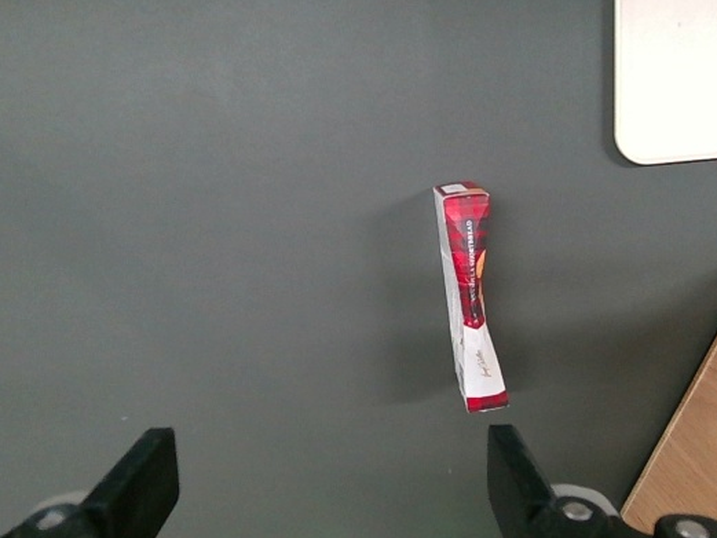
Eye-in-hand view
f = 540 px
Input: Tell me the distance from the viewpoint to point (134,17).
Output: Point (134,17) has a depth from the camera of 53.3 cm.
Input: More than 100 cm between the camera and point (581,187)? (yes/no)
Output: No
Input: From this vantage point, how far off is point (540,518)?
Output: The camera sees point (540,518) at a depth of 10.4 cm.
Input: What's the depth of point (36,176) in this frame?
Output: From where the picture was taken, point (36,176) is about 57.2 cm away.
